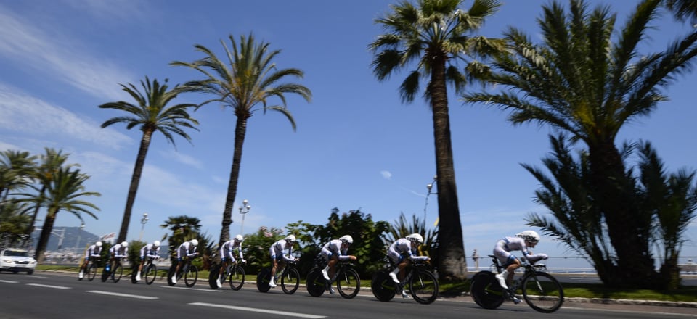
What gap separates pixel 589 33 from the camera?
13688mm

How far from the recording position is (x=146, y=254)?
17.9 m

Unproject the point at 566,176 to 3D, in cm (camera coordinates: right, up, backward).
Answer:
(682, -53, -1388)

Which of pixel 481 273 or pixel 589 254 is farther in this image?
pixel 589 254

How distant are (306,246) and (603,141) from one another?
1204 centimetres

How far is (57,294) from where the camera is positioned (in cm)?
1091

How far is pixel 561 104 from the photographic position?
14219mm

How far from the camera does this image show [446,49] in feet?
54.6

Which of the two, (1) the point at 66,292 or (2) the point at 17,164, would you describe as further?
(2) the point at 17,164

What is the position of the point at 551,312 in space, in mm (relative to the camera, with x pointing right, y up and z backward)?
(3790, -2868, -8297)

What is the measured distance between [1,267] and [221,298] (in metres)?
20.1

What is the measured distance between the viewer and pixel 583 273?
1166 inches

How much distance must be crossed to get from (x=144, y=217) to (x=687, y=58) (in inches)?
2434

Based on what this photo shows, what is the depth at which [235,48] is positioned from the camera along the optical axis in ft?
84.7

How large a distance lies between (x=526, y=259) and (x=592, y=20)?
29.7 feet

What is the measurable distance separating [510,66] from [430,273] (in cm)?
831

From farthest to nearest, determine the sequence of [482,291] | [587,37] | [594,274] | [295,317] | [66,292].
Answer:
[594,274], [587,37], [66,292], [482,291], [295,317]

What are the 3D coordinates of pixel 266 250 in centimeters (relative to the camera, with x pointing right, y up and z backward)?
(-411, -454, -2214)

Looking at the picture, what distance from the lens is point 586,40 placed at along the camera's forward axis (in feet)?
45.7

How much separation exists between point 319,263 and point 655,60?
11476mm

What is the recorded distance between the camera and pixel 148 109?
112ft

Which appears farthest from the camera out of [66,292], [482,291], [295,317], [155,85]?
[155,85]

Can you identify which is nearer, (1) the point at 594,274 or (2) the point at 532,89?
(2) the point at 532,89
